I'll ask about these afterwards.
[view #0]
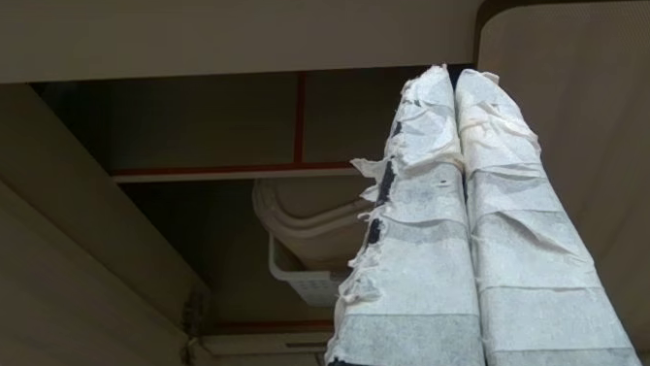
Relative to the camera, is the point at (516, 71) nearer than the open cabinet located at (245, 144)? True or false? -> true
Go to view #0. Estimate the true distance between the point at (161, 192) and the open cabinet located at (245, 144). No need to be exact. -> around 433 millimetres
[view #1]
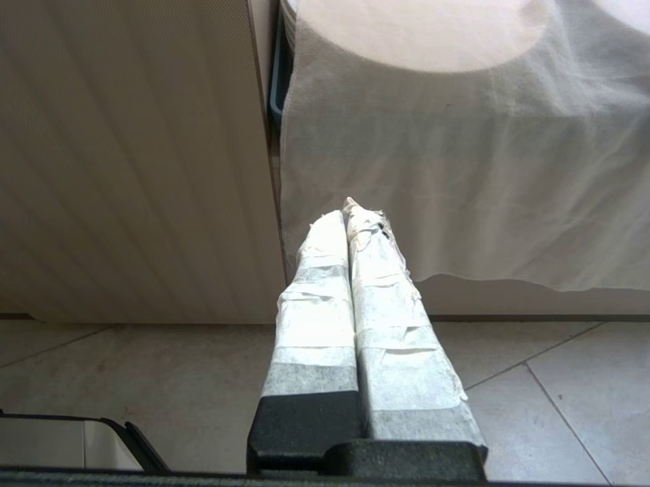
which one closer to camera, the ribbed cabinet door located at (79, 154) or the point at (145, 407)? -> the ribbed cabinet door located at (79, 154)
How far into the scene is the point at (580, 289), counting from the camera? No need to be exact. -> around 536 millimetres
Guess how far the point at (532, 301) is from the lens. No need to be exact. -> around 645 millimetres
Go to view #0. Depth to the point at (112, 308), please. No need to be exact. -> around 764 millimetres
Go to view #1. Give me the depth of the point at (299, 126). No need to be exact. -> around 360 millimetres
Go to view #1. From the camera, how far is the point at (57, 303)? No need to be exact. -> around 614 millimetres
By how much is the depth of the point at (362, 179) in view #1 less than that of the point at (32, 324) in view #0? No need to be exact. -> 215 millimetres
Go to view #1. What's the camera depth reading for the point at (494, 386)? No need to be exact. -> around 672 millimetres
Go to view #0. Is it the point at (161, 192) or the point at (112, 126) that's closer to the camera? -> the point at (112, 126)
